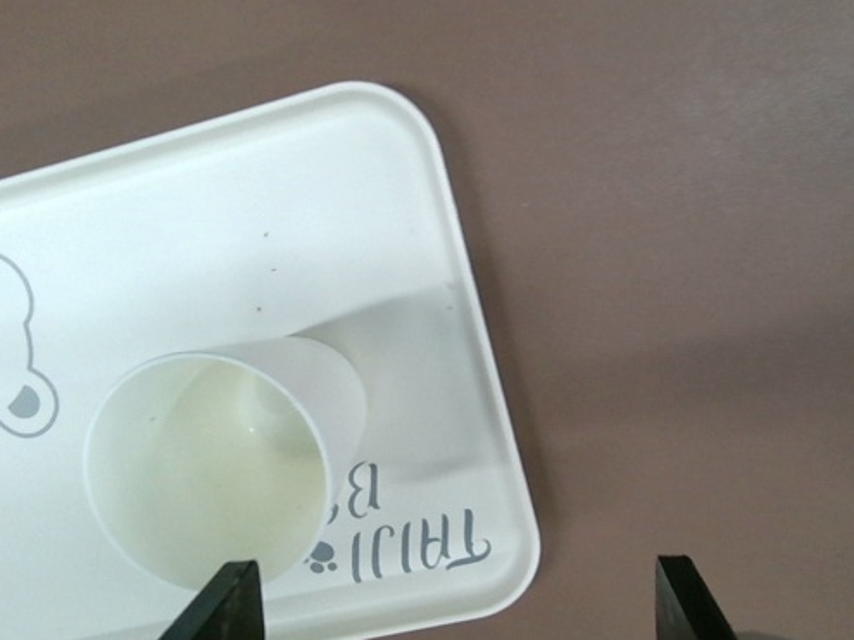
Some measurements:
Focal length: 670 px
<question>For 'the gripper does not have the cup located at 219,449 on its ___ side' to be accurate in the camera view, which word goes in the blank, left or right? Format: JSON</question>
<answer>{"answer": "right"}</answer>
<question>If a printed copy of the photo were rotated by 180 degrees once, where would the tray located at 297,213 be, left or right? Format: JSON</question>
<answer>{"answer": "right"}</answer>
